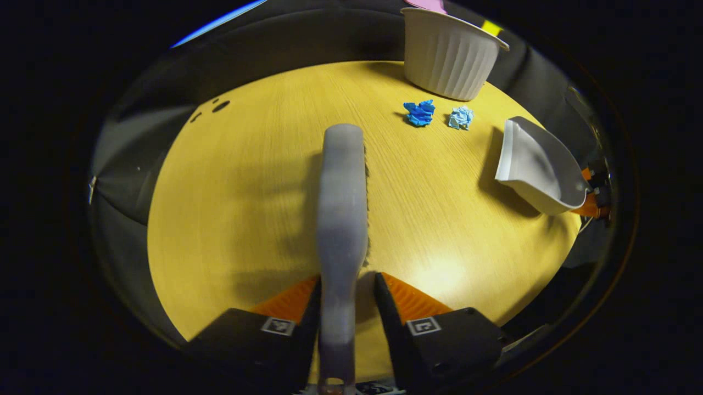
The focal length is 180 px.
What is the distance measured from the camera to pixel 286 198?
167 mm

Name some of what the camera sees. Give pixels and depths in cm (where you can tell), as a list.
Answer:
- yellow desktop [247,208]: 16.3 cm
- bin [450,55]
- small grey broom [341,208]
- dustpan [535,167]

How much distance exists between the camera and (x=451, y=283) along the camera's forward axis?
0.125 m

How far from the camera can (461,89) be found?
0.731 ft

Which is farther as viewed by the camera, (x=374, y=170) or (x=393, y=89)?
(x=393, y=89)

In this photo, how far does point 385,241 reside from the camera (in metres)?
0.147

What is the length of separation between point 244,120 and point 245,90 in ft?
0.673

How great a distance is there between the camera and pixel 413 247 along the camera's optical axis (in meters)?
0.143

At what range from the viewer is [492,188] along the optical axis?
167mm

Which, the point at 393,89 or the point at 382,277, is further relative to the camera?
the point at 393,89

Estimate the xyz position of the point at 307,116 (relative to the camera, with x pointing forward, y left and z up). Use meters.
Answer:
(0.226, 0.063, 0.141)

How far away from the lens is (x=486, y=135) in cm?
21.3

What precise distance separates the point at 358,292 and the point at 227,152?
262mm

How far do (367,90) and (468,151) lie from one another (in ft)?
0.701

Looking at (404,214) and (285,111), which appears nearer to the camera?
(404,214)

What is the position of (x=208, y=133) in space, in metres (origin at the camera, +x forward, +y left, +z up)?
(0.234, 0.278, 0.151)

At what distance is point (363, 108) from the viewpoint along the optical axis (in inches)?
9.18

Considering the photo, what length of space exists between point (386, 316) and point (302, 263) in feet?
0.279
